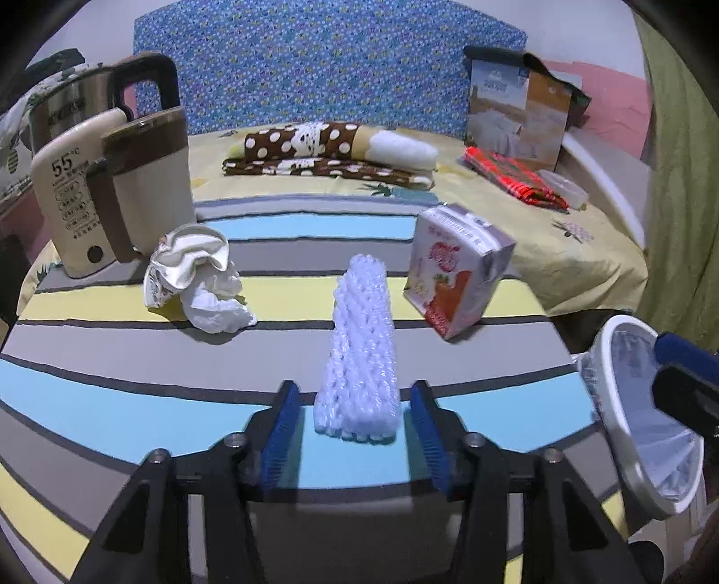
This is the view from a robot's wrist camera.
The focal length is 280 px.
[INFO] how much farther the point at (232, 384) is than the point at (420, 530): 4 centimeters.
[INFO] depth order the point at (567, 231) vs the point at (147, 185) - farther: The point at (567, 231).
[INFO] the point at (275, 349) camera range: 16 centimeters.
[INFO] sensor-to-point at (365, 340) distance: 14 centimeters.
[INFO] 3D dist the point at (353, 119) to the point at (365, 340): 130 centimeters.
[INFO] camera range to the point at (353, 119): 105 centimeters.
[INFO] true distance the point at (275, 349) to the point at (567, 231): 76 centimeters.
